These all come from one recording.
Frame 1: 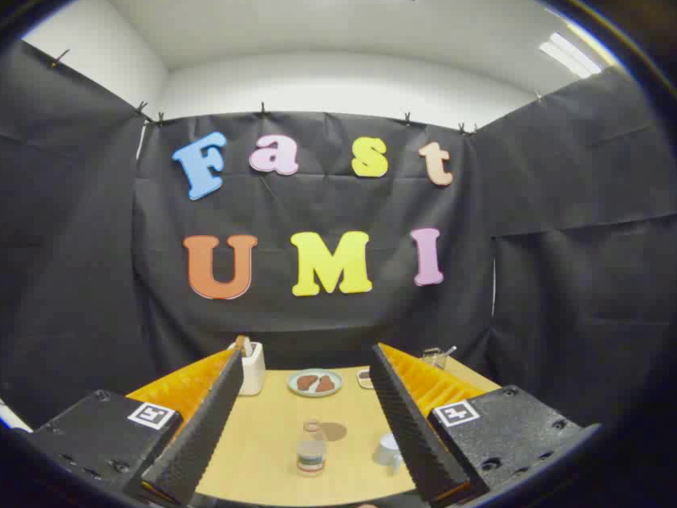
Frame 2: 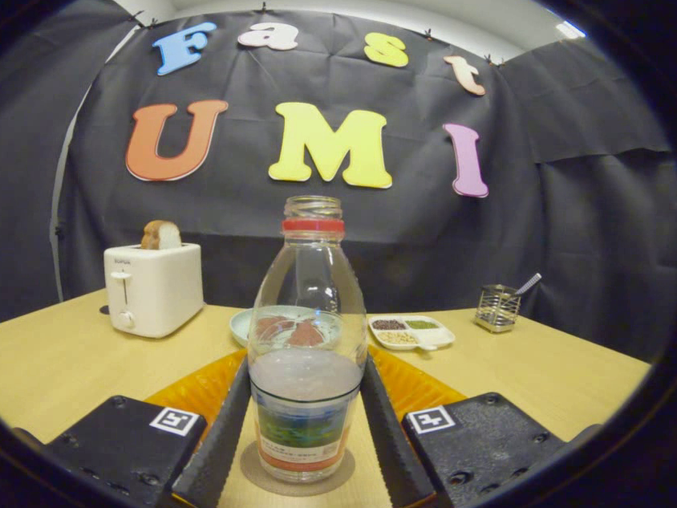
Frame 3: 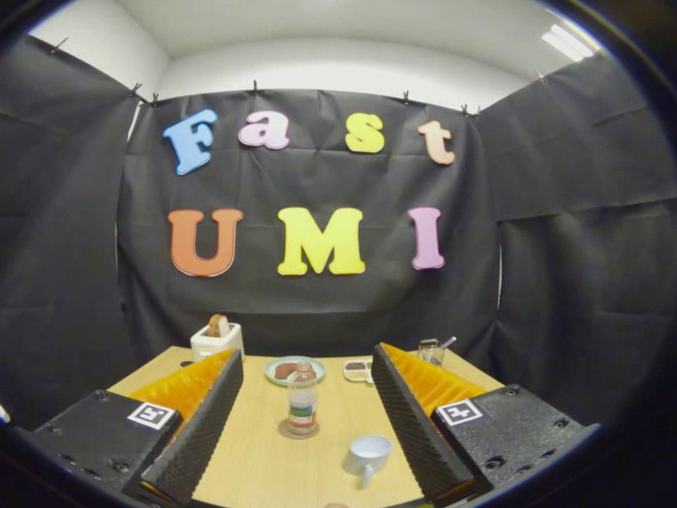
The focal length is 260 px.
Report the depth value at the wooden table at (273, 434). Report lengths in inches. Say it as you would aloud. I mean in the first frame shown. Twenty-one inches
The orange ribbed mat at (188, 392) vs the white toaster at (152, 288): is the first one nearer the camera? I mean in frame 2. Yes
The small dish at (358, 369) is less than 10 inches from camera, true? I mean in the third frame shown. No
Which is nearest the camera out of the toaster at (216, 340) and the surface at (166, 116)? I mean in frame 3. The toaster at (216, 340)
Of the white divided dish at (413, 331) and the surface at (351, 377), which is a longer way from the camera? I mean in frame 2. The white divided dish at (413, 331)
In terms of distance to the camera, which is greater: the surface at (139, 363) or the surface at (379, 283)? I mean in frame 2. The surface at (379, 283)
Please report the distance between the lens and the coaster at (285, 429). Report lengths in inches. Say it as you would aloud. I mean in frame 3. Eighteen inches
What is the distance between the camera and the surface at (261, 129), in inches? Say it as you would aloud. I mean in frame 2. Twenty-four inches
